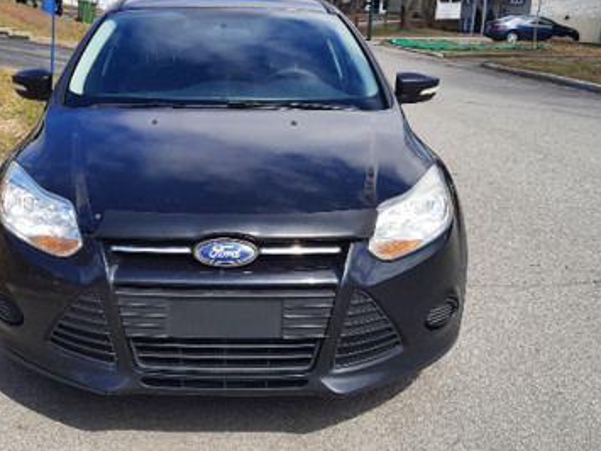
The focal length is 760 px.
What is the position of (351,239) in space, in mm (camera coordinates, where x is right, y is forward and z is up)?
(170, 2663, -46)

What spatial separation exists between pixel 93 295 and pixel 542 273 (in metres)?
3.01

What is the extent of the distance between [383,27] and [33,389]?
53460 millimetres

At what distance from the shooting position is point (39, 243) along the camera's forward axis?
2638mm

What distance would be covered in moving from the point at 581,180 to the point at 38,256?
564 cm

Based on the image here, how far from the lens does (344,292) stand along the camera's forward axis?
2619mm

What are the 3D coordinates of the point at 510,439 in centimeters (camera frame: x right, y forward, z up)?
(76, 297, -78)

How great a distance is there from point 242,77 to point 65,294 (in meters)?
1.71

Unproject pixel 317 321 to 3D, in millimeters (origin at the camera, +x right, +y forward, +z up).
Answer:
(52, 2627, -320)

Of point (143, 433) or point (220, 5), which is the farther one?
point (220, 5)

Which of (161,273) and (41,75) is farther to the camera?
(41,75)

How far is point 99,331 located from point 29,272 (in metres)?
0.34

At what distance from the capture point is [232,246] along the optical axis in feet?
8.40

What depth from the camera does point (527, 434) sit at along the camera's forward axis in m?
3.00

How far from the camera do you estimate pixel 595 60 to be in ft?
75.5

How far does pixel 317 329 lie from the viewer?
264cm

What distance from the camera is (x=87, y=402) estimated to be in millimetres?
3009

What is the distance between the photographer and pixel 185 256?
8.36 feet

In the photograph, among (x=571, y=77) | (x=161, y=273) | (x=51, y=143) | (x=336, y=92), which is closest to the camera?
(x=161, y=273)

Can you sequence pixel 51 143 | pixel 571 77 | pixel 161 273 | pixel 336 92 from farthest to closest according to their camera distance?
pixel 571 77 > pixel 336 92 > pixel 51 143 > pixel 161 273

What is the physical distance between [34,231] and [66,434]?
2.50 feet

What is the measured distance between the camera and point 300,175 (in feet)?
9.47
